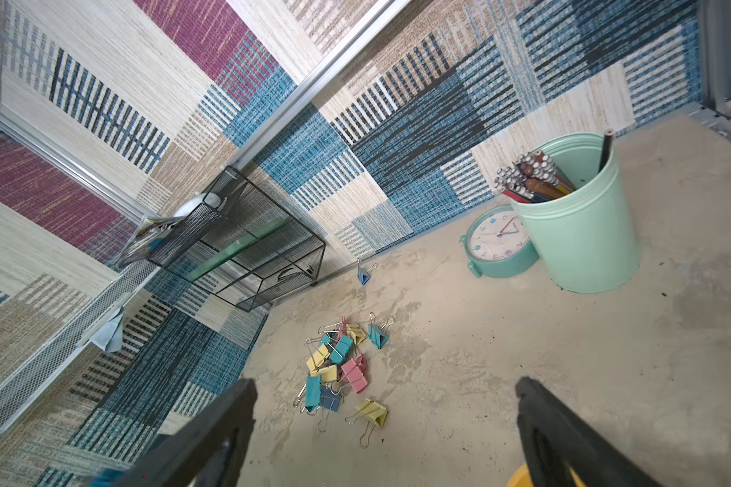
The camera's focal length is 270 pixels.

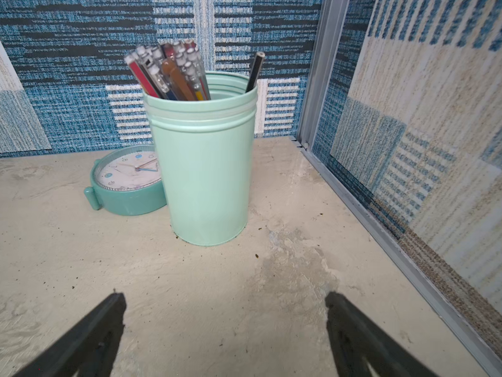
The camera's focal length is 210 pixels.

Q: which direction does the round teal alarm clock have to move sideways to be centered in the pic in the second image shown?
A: right
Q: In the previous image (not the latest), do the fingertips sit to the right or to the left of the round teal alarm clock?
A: left
